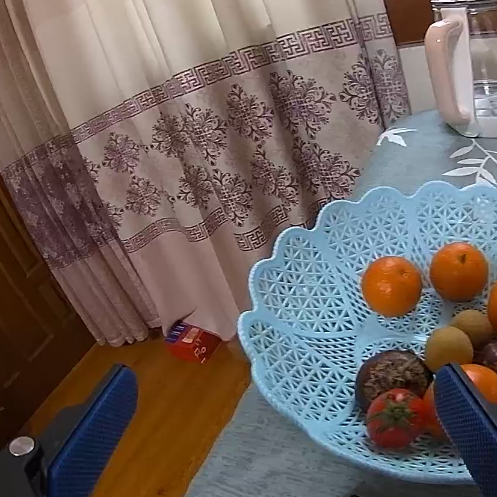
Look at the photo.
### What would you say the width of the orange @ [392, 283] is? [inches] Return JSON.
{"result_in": 1.5}

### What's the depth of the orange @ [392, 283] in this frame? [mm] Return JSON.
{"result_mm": 216}

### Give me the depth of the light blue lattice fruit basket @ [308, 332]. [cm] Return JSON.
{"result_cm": 21.7}

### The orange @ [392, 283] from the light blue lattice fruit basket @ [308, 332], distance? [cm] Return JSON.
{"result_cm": 5.8}

